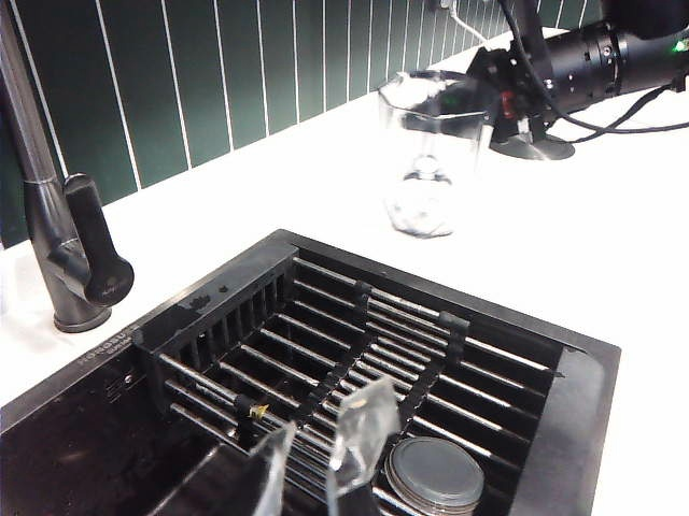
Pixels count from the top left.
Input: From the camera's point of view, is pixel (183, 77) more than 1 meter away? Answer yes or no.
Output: no
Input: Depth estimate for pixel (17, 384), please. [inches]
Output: 15.3 inches
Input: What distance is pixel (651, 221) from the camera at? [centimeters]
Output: 67.0 centimeters
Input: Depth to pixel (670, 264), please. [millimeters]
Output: 584 millimeters
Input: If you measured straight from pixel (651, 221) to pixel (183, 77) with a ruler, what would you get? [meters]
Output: 0.632 meters
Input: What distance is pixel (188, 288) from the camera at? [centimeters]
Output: 49.6 centimeters
